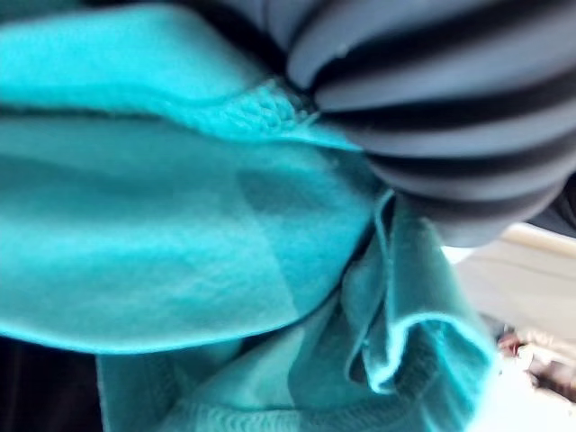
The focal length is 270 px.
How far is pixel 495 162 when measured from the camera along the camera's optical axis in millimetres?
61

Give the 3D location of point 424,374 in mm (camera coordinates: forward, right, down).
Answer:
(68, 32, 37)

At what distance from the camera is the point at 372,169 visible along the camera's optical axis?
0.076 metres

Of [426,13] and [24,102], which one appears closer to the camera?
[426,13]

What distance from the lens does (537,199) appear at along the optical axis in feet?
0.216

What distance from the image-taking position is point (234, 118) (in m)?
0.069

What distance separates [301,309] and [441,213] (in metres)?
0.048

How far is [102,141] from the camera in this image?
73 millimetres

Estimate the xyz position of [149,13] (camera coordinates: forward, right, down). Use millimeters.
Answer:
(57, -31, -45)

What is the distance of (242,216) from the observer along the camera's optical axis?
0.075m

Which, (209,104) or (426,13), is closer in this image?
(426,13)

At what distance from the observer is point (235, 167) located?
0.248 ft

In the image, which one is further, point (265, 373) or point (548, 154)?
point (265, 373)

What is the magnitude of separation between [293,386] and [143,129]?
0.284 ft

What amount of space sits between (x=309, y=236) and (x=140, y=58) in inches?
2.33

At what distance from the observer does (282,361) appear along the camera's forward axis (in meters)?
0.082

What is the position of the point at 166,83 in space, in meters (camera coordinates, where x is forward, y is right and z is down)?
(0.065, -0.031, -0.034)

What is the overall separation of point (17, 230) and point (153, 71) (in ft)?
0.158

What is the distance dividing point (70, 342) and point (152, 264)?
0.088 feet

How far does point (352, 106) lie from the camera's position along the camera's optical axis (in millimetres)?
62

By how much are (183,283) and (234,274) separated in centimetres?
1.4
